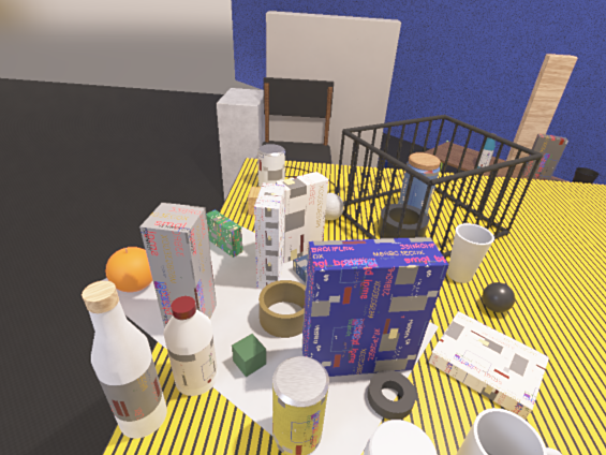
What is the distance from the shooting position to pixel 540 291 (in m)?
0.76

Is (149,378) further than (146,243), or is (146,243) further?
(146,243)

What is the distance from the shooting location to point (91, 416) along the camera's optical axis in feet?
4.54

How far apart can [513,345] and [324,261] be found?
1.238 feet

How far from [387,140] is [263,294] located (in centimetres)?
53.7

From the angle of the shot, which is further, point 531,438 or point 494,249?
point 494,249

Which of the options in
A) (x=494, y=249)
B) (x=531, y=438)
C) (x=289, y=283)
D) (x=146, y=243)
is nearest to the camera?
(x=531, y=438)

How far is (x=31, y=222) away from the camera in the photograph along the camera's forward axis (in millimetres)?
2386

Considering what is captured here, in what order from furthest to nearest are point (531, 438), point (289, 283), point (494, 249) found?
point (494, 249) → point (289, 283) → point (531, 438)

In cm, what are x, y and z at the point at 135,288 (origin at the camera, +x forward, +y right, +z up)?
(67.9, -29.9, -10.8)

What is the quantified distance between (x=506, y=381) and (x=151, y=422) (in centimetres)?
50.0

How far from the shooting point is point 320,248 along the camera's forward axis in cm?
48.7

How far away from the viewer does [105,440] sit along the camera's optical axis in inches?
51.79

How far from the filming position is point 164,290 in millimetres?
588

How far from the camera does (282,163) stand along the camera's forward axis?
1030 mm

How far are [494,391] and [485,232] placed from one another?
1.046 ft

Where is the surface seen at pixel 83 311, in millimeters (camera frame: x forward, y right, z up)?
(1799, -1037, -398)

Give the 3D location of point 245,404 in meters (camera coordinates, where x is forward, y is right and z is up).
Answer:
(0.533, -0.082, -0.250)

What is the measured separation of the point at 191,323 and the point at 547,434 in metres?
0.51

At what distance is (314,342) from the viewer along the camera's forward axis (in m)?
0.53

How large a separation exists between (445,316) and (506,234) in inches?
14.12

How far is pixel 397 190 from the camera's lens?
3.520 feet
